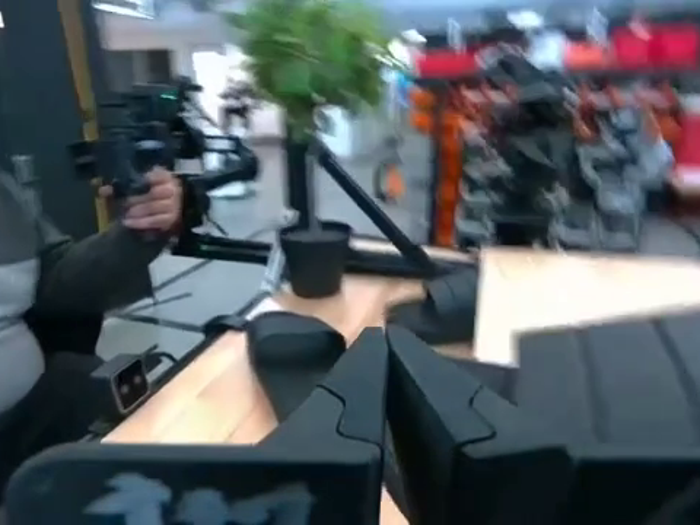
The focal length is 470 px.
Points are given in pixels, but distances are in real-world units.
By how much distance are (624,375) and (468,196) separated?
2.004 m

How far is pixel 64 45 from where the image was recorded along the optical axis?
5.859ft

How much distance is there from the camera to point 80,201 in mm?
1959

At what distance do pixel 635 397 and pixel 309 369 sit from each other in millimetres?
368

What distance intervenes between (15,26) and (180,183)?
4.652 feet

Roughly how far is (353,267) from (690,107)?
1.798 metres

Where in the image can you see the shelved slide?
(656,394)

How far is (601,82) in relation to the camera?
174.0cm

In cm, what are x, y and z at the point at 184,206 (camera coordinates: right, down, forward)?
(-30.5, -10.3, 85.5)

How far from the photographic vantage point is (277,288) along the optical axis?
72.3 centimetres

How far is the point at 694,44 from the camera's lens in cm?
160.0

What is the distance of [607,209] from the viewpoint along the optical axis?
1.834 metres

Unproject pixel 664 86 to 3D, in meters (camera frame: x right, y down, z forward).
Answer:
(1.114, -0.624, 1.681)

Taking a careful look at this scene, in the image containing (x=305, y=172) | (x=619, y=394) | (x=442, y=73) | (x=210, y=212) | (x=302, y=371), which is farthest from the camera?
(x=442, y=73)

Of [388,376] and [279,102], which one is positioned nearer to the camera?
[388,376]

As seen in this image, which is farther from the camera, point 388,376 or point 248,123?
point 248,123

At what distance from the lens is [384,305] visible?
0.673 meters

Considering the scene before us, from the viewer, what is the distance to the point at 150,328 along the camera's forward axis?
218.8cm
